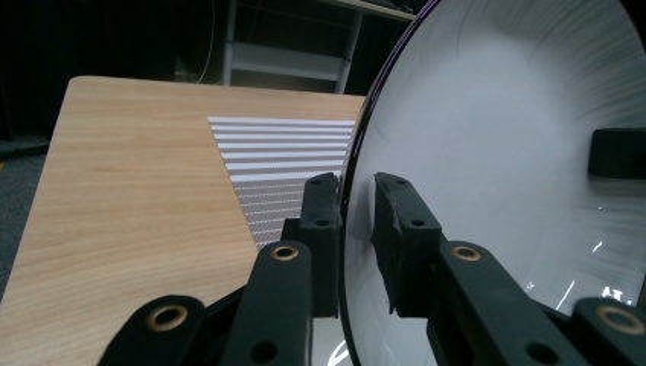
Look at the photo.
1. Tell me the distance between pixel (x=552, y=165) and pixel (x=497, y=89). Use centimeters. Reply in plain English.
Straight-line distance, pixel (x=552, y=165) to pixel (x=497, y=89): 6.1 centimetres.
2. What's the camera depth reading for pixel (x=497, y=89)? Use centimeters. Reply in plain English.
The camera sees pixel (x=497, y=89) at a depth of 13.2 centimetres.
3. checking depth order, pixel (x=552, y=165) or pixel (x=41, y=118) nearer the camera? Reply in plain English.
Comparing pixel (x=552, y=165) with pixel (x=41, y=118), the nearer to the camera is pixel (x=552, y=165).
